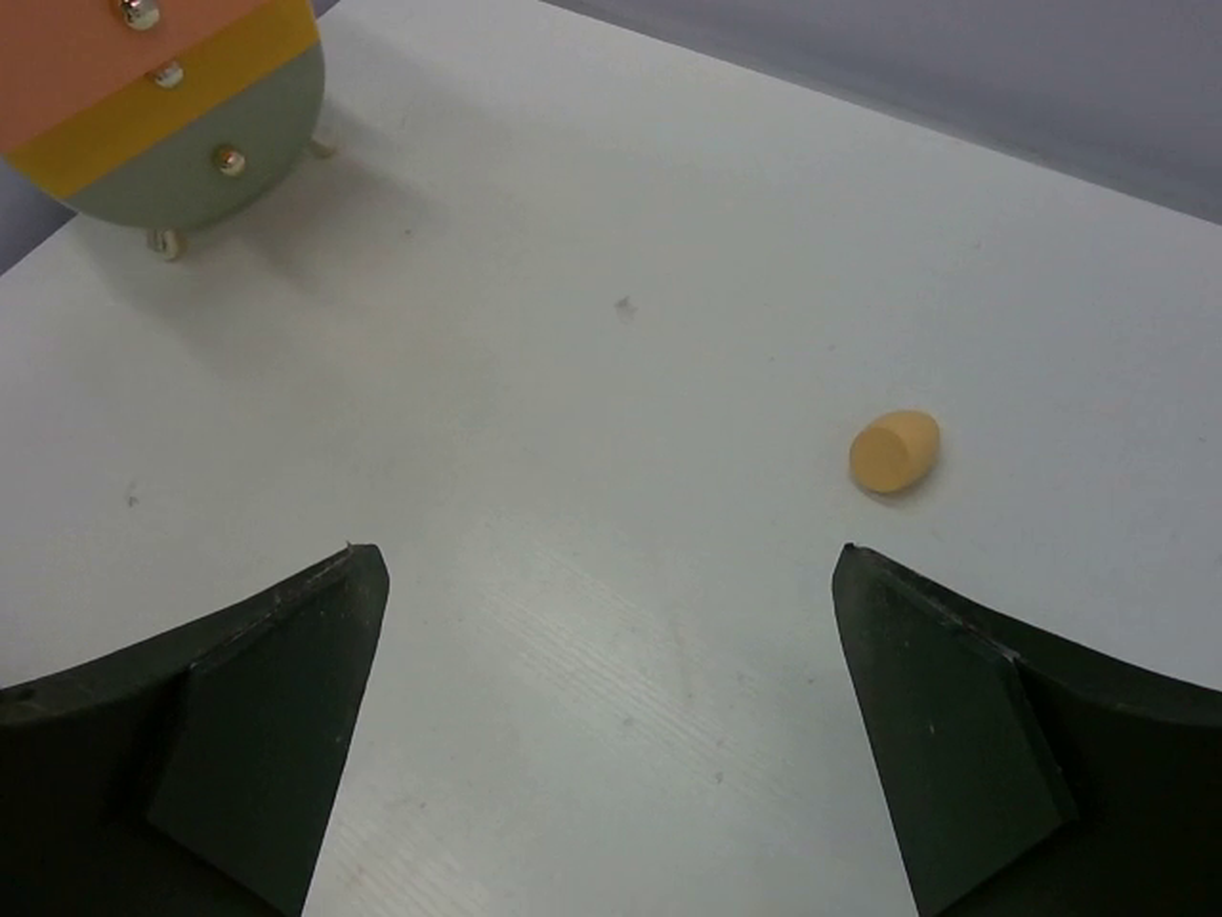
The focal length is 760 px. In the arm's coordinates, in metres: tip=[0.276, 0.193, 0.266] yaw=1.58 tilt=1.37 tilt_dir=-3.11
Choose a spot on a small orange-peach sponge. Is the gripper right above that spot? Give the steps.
Small orange-peach sponge: pixel (896, 453)
Going straight down, the gripper lands at: (676, 751)
Gap right in the image ~ 0.127 m
Gap up in the image ~ 0.144 m
Image right, in the arm's axes = (cos(yaw), sin(yaw)) = (cos(1.58), sin(1.58)) = (-0.009, 1.000)
Image up, in the arm's axes = (-sin(yaw), cos(yaw)) = (-1.000, -0.009)
Move = gap right * image right + gap up * image up = 0.127 * (-0.009, 1.000) + 0.144 * (-1.000, -0.009) = (-0.145, 0.126) m
New position = tip + move = (0.276, 0.193) + (-0.145, 0.126) = (0.131, 0.319) m
Distance to move = sqrt((-0.145)**2 + 0.126**2) = 0.192 m
Lined up (within 0.02 m)? 0.192 >= 0.02, so no
